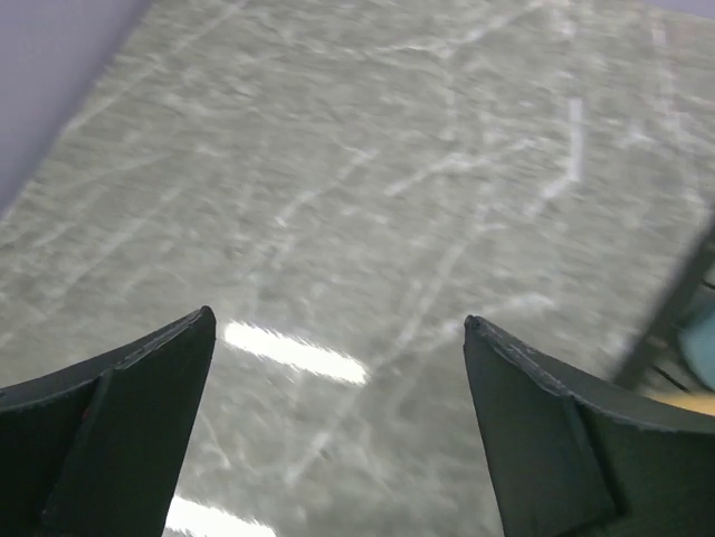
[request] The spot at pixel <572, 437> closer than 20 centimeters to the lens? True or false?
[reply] True
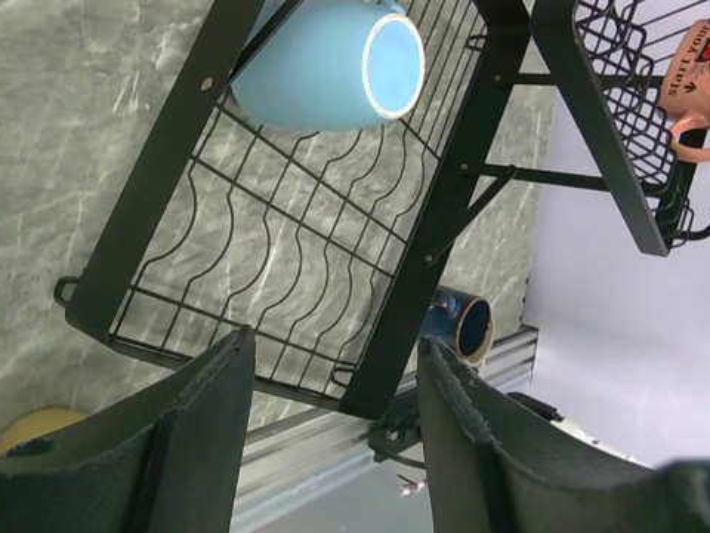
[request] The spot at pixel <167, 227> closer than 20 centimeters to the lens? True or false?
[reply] False
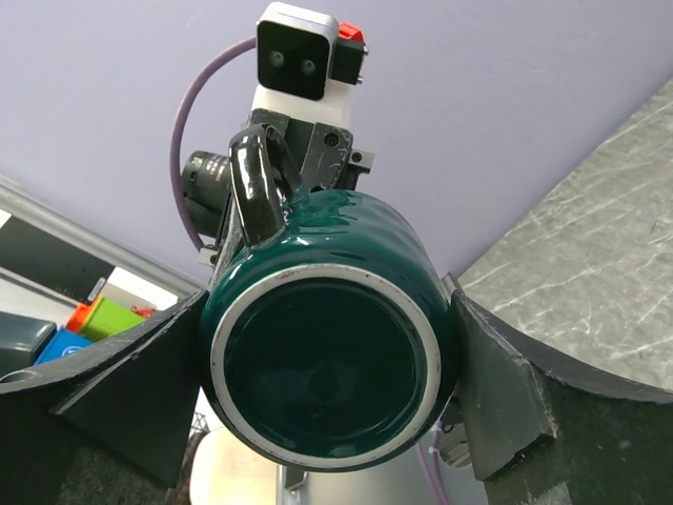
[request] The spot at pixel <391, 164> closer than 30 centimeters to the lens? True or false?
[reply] False
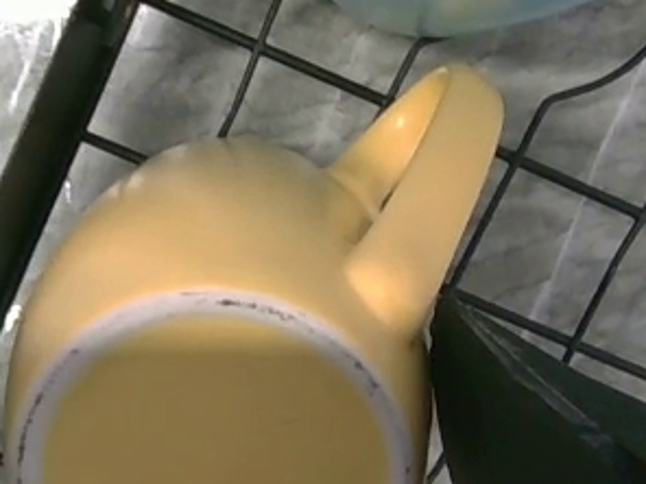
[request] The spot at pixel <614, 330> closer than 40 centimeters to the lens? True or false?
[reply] True
